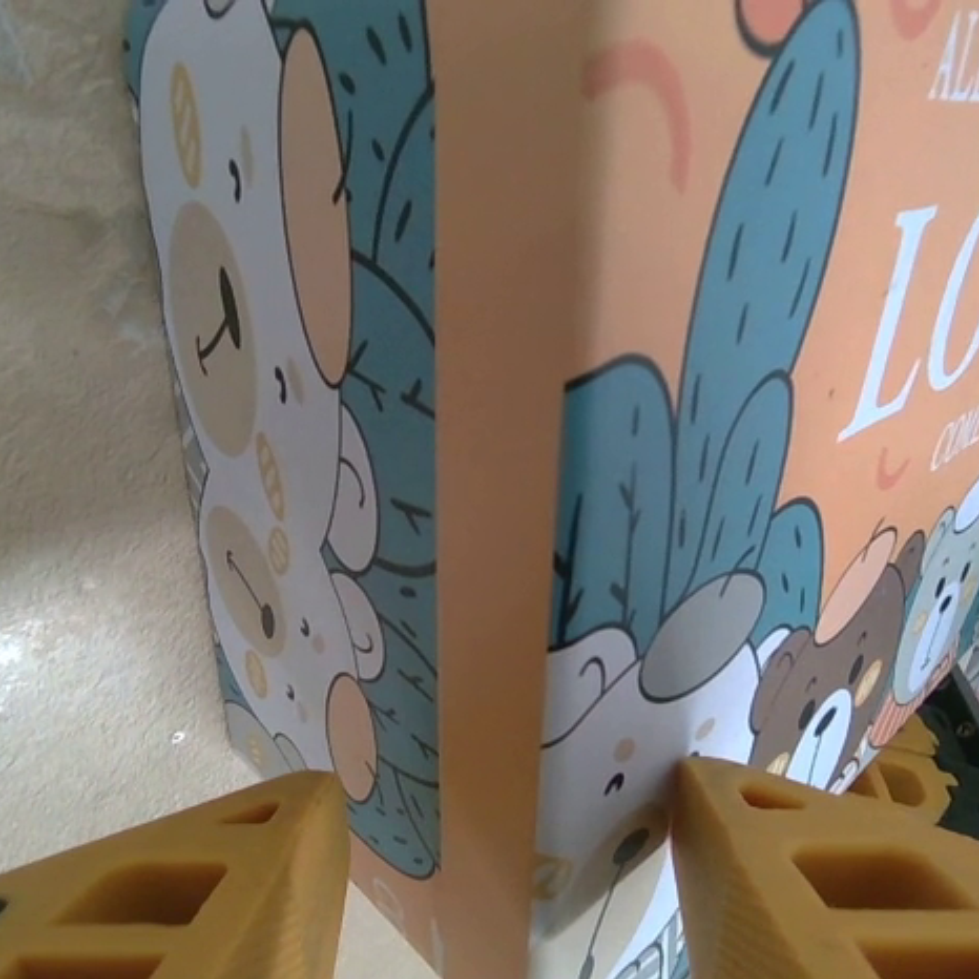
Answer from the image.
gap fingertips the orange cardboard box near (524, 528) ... 46 millimeters
